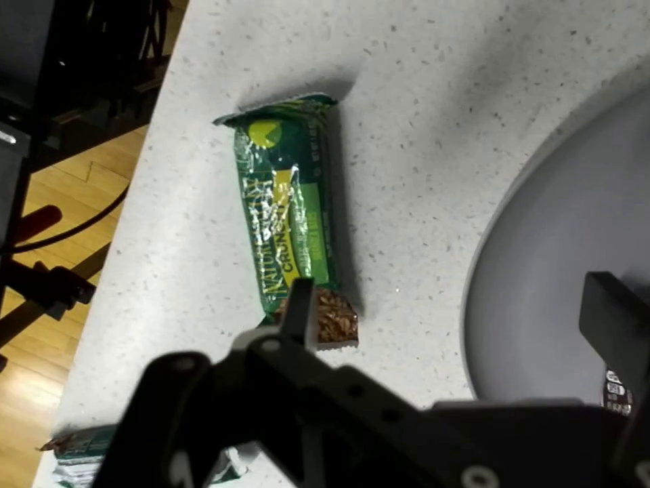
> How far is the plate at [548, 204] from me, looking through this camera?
23.4 cm
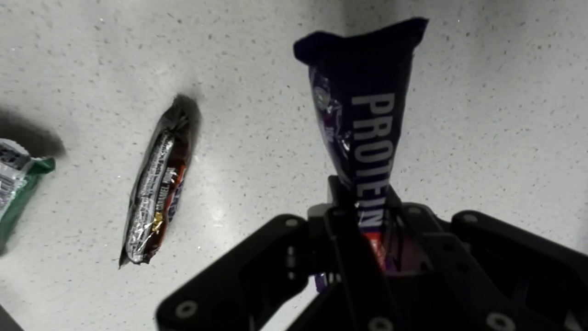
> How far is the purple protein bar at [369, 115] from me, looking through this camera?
11.8 cm
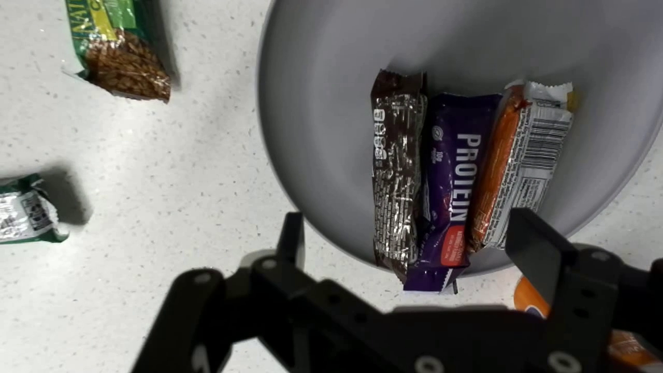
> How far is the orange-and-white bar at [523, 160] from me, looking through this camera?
22.2 cm
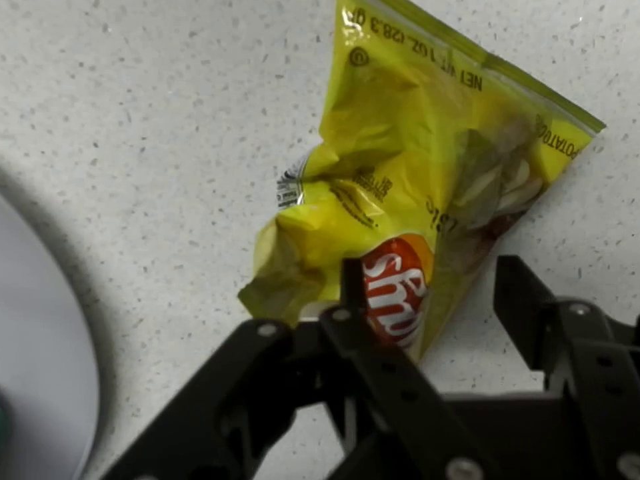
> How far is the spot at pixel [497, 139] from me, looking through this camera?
17.3 cm
